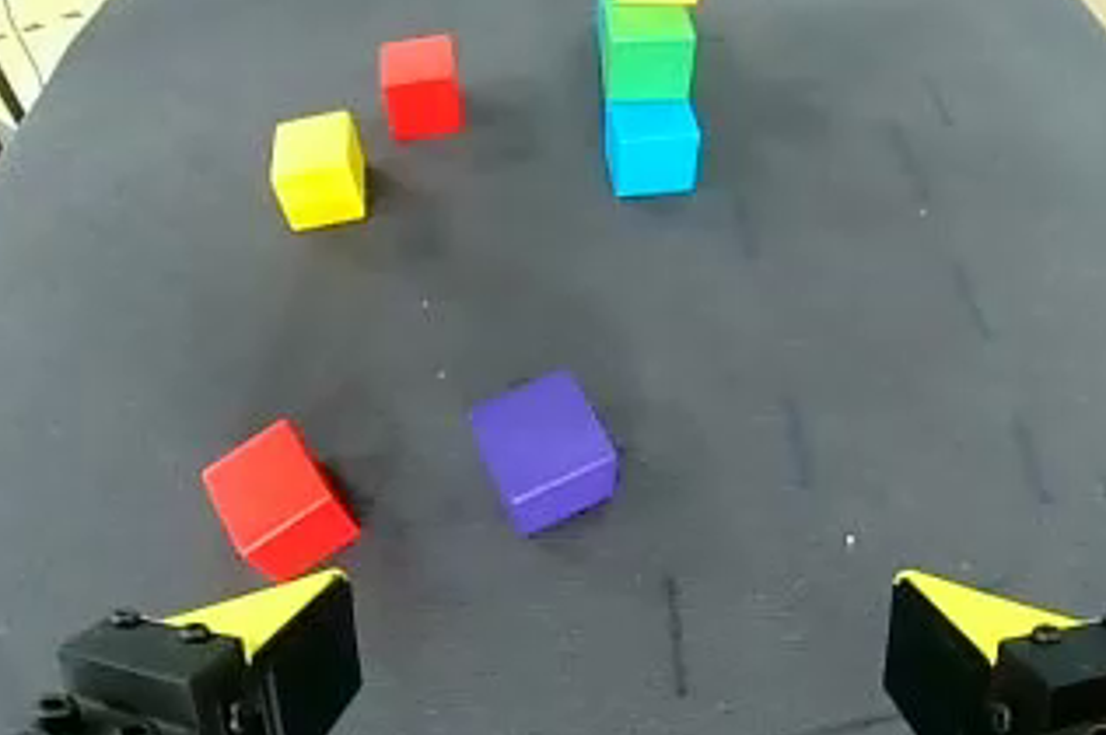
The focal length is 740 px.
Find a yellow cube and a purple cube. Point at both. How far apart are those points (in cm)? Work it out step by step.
Yellow cube: pixel (320, 176), depth ≈ 24.3 cm
Purple cube: pixel (544, 446), depth ≈ 18.8 cm
Difference across the image ≈ 12.4 cm
Depth difference = 24.3 - 18.8 = 5.5 cm
Total distance = sqrt(difference across the image^2 + depth difference^2) = sqrt(12.4^2 + 5.5^2) = 13.6 cm
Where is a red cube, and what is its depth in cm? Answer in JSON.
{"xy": [281, 509], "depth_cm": 17.1}
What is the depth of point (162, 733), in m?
0.054
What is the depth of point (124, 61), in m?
0.322
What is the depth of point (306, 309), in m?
0.241
